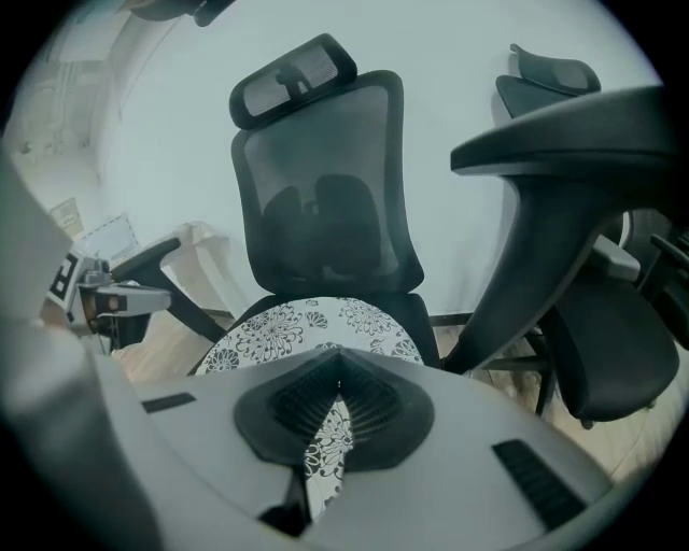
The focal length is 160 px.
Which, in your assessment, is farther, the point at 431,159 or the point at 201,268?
the point at 201,268

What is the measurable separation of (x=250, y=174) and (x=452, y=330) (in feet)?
3.44

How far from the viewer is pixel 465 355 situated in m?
0.18

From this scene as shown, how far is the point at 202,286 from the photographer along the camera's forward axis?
38.46 inches

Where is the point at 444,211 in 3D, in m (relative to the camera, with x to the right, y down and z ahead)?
(0.323, -0.197, 0.459)

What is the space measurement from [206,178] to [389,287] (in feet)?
2.86

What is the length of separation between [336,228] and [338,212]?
0.04m

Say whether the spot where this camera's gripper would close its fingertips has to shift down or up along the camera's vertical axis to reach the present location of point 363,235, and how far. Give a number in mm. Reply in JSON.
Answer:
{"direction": "up", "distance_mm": 136}

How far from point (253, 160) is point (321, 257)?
35.8cm

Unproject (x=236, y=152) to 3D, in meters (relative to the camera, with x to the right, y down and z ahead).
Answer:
(-0.343, -0.384, 0.392)

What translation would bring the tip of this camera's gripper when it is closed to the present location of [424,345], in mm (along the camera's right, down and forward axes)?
(147, 74, 145)

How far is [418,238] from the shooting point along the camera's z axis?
0.53 meters

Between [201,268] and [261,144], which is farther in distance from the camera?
[201,268]

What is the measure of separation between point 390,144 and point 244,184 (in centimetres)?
41.2

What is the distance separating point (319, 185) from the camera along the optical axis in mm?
348

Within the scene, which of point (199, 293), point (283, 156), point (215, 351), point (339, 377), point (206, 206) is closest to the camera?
point (339, 377)

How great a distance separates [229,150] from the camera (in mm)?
461

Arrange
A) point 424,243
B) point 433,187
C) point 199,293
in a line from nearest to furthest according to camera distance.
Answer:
point 433,187 → point 424,243 → point 199,293

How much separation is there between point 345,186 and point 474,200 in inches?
16.84

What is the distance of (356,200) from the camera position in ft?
1.09

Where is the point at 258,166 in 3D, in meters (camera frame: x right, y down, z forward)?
(-0.241, -0.302, 0.384)

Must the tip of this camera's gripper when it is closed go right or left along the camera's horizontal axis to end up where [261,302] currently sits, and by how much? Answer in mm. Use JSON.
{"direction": "left", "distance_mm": 243}

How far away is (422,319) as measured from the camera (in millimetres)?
305

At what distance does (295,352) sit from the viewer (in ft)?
0.86

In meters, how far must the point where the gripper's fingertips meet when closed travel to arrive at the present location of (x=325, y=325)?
0.20

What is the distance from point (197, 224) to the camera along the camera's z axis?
1.893ft

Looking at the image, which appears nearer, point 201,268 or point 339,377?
point 339,377
